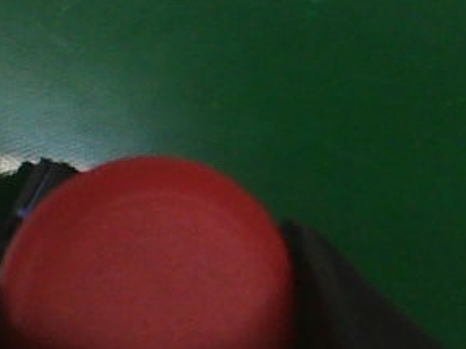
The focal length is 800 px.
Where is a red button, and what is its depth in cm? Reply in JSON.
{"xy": [148, 284], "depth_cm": 9.8}
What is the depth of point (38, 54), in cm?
17.4
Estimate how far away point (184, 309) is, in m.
0.098
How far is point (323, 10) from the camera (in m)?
0.193
